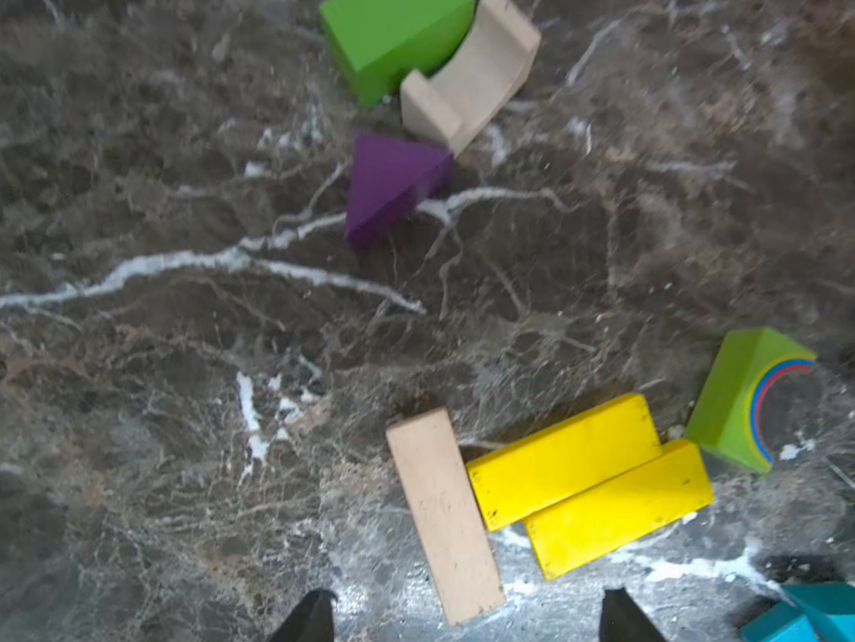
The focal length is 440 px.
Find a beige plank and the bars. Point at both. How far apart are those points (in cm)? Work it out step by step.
Beige plank: pixel (444, 515), depth ≈ 20.0 cm
Bars: pixel (562, 461), depth ≈ 20.5 cm
Gap across the image ≈ 5.9 cm
Depth gap = 20.5 - 20.0 = 0.5 cm
Total distance = sqrt(gap across the image^2 + depth gap^2) = sqrt(5.9^2 + 0.5^2) = 5.9 cm
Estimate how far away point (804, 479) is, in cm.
23.2
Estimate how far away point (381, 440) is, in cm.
21.2
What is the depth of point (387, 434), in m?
0.198
